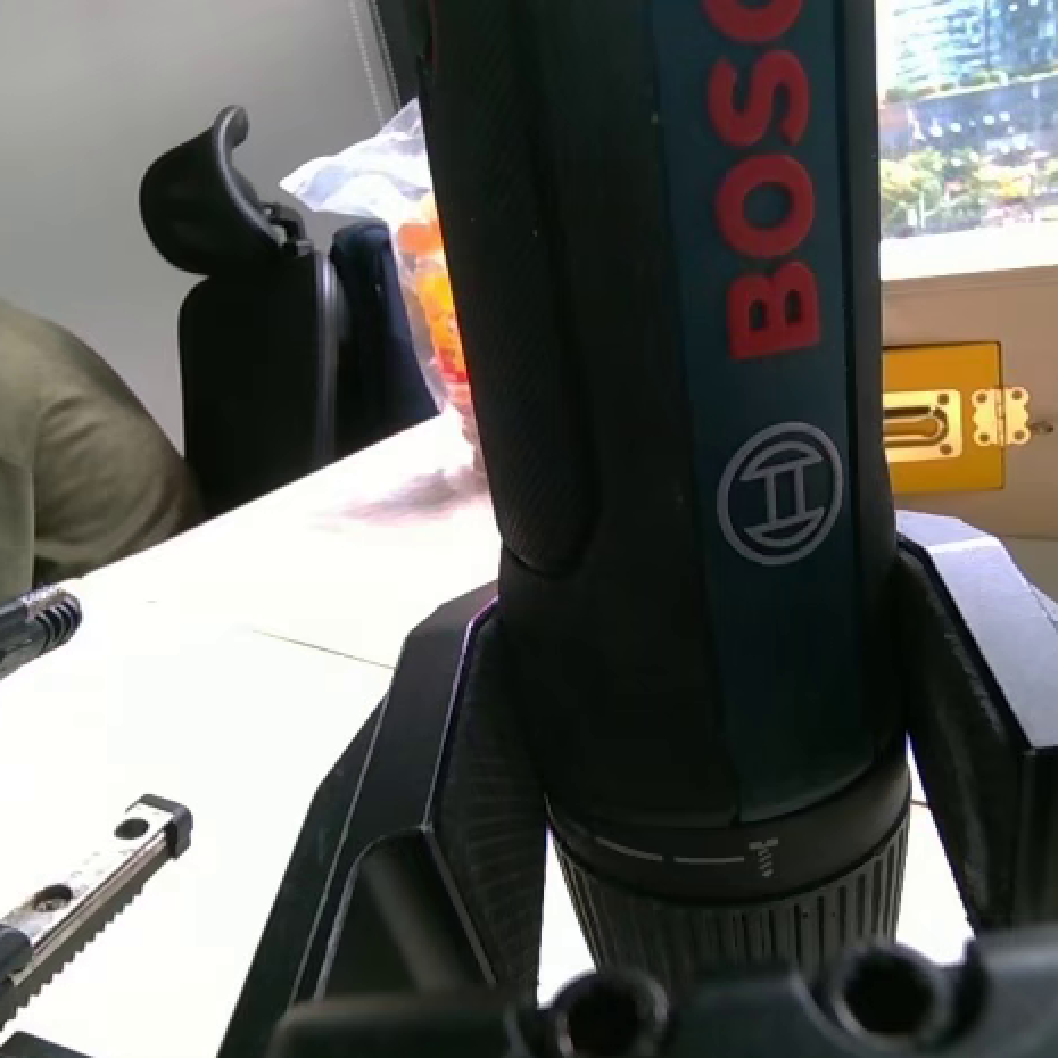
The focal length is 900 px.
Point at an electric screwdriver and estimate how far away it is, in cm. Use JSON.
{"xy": [654, 164], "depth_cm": 5.8}
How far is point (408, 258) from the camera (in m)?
0.57
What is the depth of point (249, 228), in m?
0.83
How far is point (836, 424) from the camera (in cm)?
6.7
